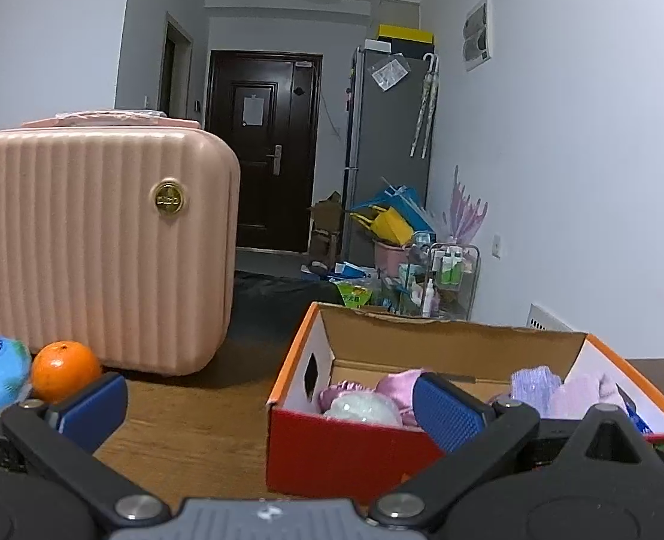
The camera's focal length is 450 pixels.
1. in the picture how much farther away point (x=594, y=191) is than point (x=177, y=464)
867 millimetres.
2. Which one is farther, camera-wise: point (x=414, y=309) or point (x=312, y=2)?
Point (x=312, y=2).
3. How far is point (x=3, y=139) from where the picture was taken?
326 millimetres.
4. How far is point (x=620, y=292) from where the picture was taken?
1009 millimetres.
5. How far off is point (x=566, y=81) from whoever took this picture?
1276 millimetres.
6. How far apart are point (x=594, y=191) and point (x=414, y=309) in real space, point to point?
1148 millimetres.
